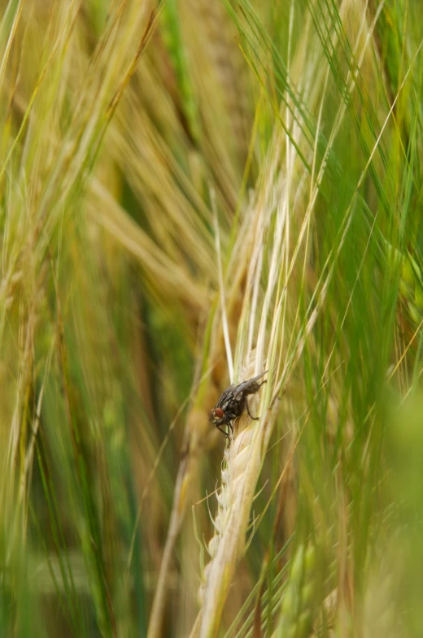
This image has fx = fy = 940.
The span of the fly at pixel (234,403) along its longest direction is 1.1cm.
